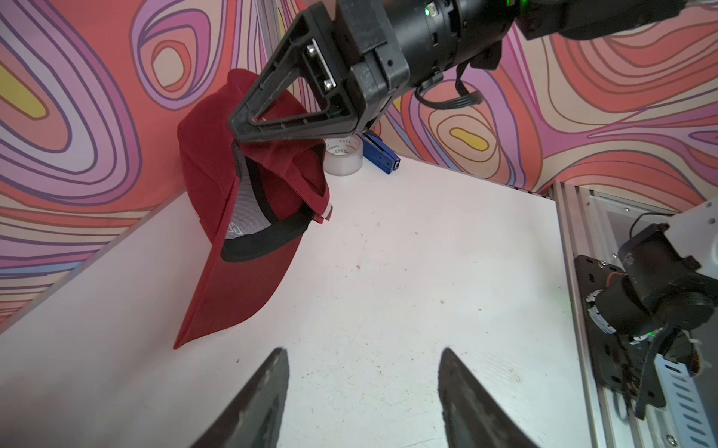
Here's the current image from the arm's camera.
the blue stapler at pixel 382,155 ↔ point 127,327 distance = 50.6 centimeters
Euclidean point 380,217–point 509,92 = 35.6 centimeters
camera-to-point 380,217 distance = 48.0 centimeters
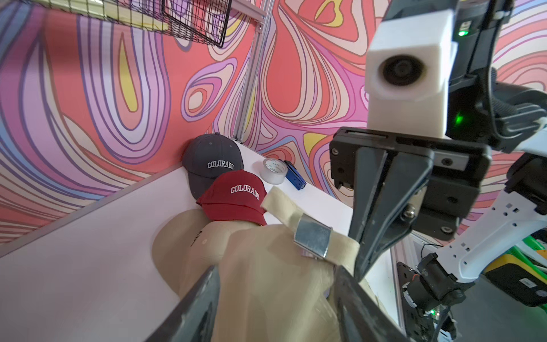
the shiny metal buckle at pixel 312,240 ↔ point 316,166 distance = 73.5 centimeters
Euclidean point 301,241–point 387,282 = 56.7 centimeters
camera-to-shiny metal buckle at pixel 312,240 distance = 10.9 centimeters
